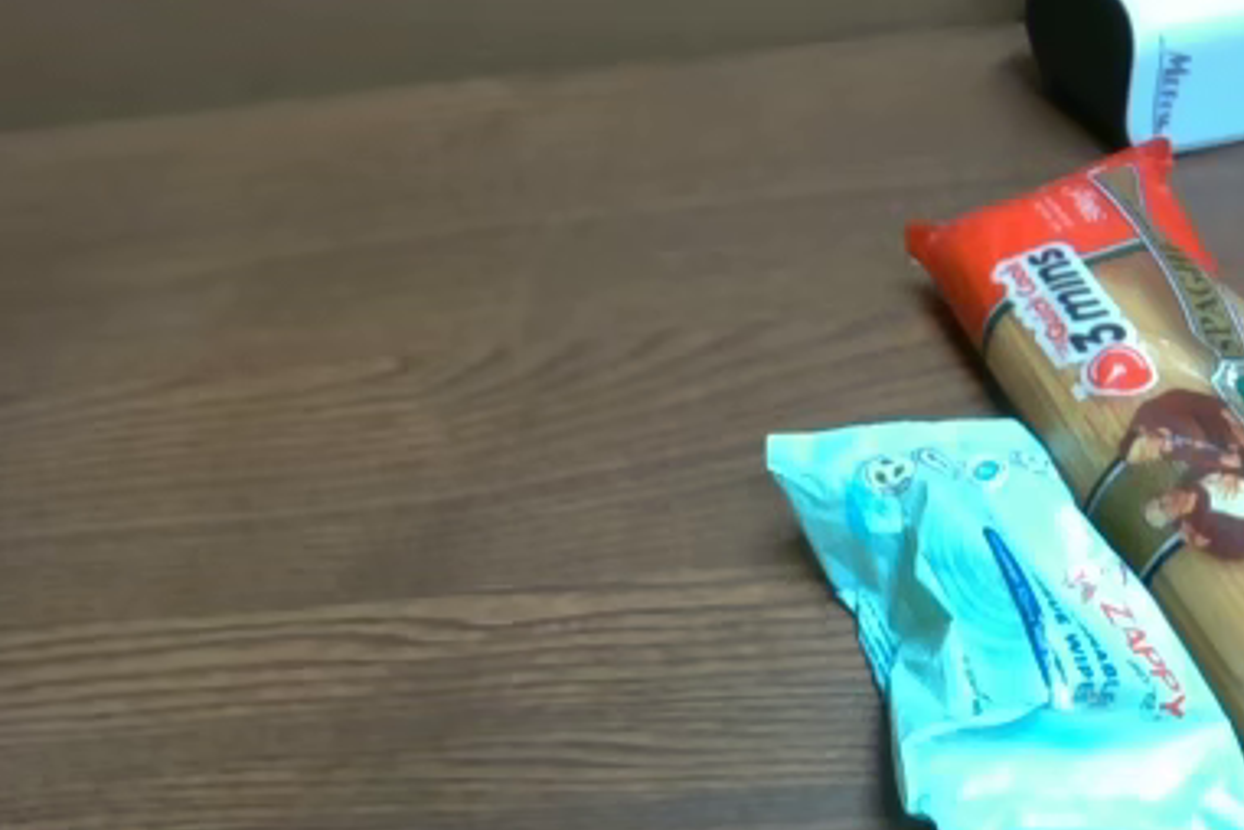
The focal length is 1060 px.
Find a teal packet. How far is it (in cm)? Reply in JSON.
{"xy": [1062, 733], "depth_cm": 23.4}
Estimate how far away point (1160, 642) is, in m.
0.242
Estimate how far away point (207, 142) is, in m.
0.557
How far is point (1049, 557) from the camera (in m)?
0.256
